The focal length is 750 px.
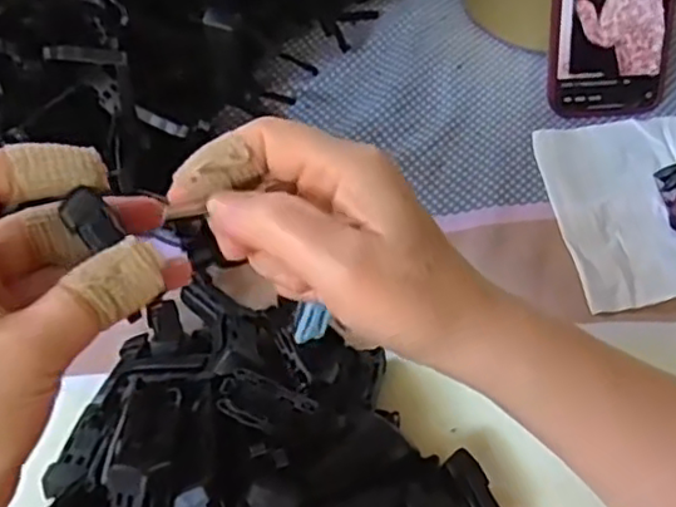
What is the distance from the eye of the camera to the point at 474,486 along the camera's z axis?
32.1cm

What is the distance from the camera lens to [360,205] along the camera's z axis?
25.0 cm

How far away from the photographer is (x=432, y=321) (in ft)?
0.807

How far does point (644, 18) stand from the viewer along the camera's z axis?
45.0 centimetres

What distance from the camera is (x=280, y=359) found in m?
0.347

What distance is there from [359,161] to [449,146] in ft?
0.748

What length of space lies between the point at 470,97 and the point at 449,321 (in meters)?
0.283

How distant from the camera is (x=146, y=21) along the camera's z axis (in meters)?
0.474

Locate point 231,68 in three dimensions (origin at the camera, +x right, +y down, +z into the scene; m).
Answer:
(-0.058, -0.108, 0.459)

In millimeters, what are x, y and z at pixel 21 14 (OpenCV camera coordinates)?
(-154, -120, 410)

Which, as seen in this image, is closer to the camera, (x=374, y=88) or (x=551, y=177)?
(x=551, y=177)

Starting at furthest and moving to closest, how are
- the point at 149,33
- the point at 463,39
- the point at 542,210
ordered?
the point at 463,39
the point at 149,33
the point at 542,210

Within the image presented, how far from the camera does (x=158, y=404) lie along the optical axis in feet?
1.067

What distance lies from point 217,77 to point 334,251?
25.3cm

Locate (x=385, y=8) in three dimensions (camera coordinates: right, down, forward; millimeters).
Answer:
(39, -181, 559)

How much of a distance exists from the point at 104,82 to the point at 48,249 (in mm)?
187

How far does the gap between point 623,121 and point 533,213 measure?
10.2cm

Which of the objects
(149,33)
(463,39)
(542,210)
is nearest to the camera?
(542,210)

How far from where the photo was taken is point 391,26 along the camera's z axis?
54.2 cm

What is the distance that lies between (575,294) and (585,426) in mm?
126

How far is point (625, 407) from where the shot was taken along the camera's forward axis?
0.905 feet

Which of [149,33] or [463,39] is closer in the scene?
[149,33]
